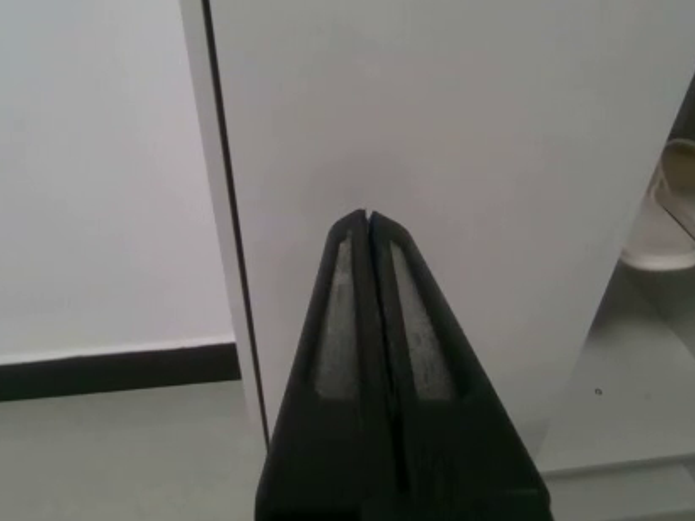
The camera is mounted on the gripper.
lens-to-point (x=92, y=246) distance (cm): 56.1
camera-to-point (x=271, y=144) distance (cm): 23.7
point (x=213, y=102) range from camera (cm): 21.9
point (x=51, y=146) depth value (cm): 48.9
estimated depth of point (x=102, y=325) (cm): 63.0
point (x=271, y=144) to point (x=51, y=146) dist (cm): 34.9
